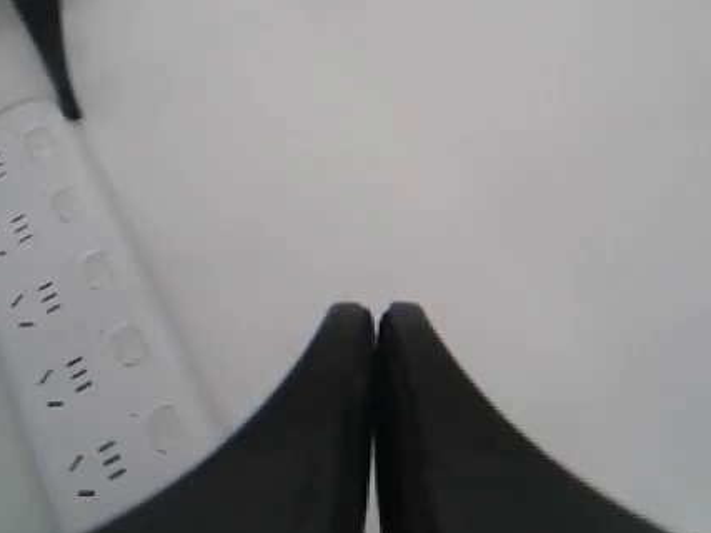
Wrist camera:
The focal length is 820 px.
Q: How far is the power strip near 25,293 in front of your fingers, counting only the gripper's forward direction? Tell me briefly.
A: Around 248 millimetres to go.
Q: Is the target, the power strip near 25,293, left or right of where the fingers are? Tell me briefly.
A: Hmm, left.
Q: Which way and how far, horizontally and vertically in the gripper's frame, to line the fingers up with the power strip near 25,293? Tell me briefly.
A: Shift 159 millimetres left and 117 millimetres down.
